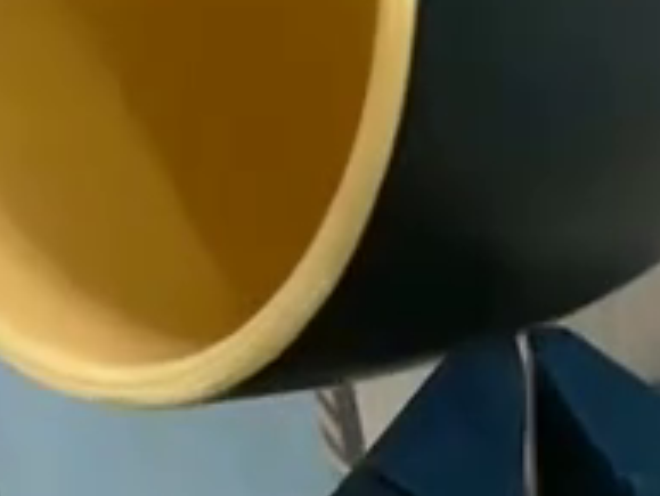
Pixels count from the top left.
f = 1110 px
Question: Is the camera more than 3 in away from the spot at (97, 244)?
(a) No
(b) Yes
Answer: (b)

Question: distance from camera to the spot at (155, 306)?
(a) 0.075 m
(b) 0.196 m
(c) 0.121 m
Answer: (c)

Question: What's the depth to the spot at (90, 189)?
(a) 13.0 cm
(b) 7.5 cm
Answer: (a)

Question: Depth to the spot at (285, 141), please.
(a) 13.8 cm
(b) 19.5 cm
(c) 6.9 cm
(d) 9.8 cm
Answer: (a)

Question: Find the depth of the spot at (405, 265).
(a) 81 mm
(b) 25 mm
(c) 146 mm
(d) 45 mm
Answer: (a)

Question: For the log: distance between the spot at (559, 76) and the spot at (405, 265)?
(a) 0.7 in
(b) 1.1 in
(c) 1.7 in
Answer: (a)

